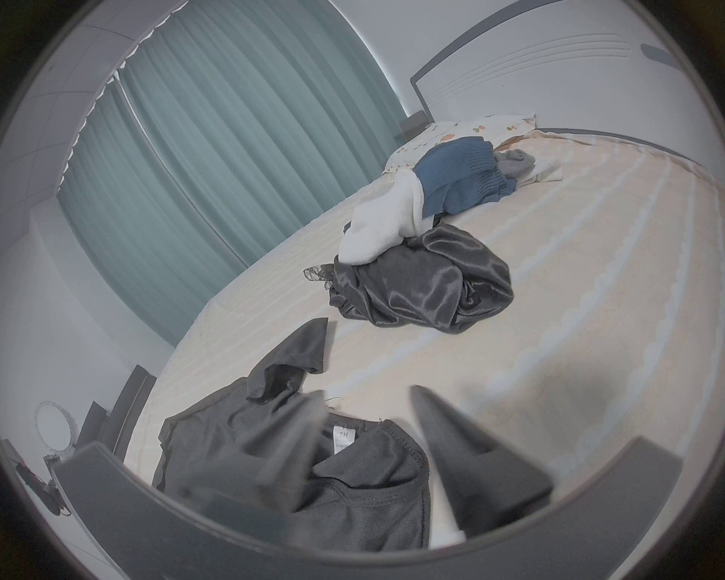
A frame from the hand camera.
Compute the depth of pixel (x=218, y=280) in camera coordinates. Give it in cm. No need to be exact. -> 152
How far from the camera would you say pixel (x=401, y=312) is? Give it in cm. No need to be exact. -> 20
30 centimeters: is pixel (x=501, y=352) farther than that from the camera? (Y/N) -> N
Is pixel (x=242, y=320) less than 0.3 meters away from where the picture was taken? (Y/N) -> N
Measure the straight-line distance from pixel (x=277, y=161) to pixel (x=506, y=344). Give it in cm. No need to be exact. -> 157
